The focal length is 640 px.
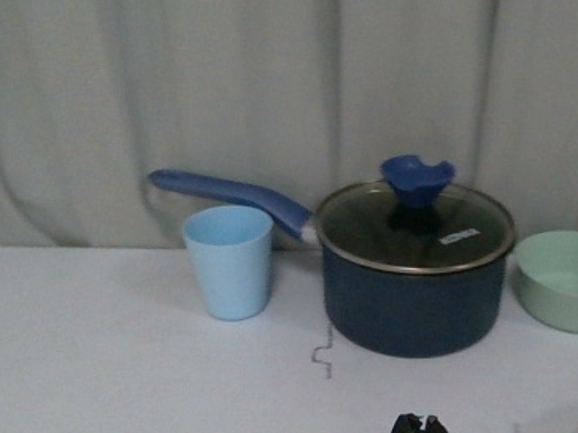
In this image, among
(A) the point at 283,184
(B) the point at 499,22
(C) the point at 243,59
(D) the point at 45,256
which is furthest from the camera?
(D) the point at 45,256

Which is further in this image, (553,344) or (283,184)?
(283,184)

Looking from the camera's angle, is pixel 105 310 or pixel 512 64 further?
pixel 105 310

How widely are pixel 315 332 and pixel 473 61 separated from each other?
10.52 inches

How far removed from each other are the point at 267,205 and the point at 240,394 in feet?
0.605

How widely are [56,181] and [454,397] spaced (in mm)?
436

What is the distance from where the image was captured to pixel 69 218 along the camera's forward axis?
0.679 meters

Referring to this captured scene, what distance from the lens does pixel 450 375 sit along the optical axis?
1.606 ft

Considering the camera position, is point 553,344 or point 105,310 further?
point 105,310

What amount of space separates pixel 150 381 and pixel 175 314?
88 mm

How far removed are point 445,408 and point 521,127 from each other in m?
0.260

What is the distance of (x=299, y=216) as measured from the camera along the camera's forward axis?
0.592 m

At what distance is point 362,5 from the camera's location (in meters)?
0.519

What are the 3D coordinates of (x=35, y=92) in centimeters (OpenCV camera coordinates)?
(-22.5, -10.9, 60.4)

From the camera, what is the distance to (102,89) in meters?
0.585

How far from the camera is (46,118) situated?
24.17 inches

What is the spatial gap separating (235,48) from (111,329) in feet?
0.874

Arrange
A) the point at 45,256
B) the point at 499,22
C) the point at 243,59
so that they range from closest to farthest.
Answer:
the point at 499,22 → the point at 243,59 → the point at 45,256

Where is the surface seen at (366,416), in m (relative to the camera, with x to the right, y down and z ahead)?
(0.057, 0.148, 0.455)

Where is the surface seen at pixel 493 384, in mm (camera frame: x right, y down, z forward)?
(160, 132, 476)

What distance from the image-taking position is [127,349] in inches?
21.43

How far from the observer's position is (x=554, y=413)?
0.443 meters

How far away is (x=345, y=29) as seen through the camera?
1.740 feet
